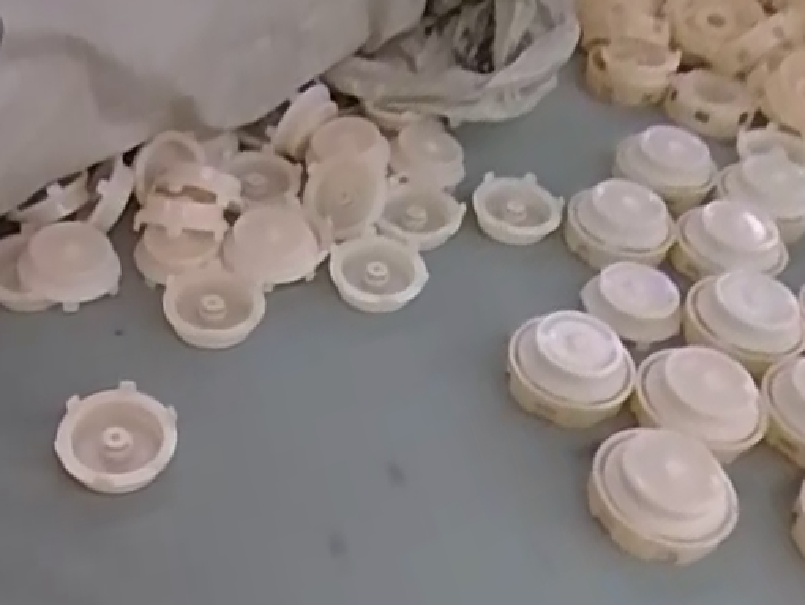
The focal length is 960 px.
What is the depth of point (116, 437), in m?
0.440
